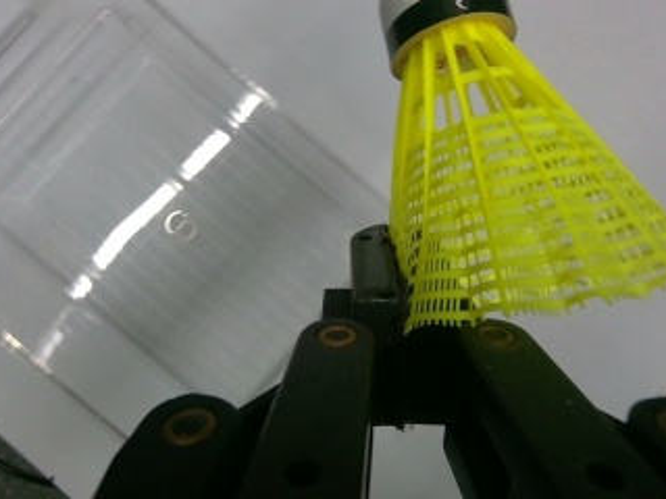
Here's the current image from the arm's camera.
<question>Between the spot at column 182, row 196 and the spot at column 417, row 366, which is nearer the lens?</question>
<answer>the spot at column 417, row 366</answer>
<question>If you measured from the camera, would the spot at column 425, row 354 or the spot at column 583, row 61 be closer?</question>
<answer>the spot at column 425, row 354</answer>
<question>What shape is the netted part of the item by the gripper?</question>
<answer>A flared cone</answer>
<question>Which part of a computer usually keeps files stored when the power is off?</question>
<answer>The storage drive, such as an SSD</answer>
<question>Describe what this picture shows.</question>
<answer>A black gripper is at a yellow shuttlecock with a dark band, with a clear plastic container on a pale surface beside them.</answer>
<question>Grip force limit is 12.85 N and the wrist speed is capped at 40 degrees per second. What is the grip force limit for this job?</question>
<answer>12.85 N</answer>
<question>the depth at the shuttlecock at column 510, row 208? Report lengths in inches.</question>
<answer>3.1 in</answer>
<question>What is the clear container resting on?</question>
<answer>A pale, flat surface</answer>
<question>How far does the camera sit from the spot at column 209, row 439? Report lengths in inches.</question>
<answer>2.2 in</answer>
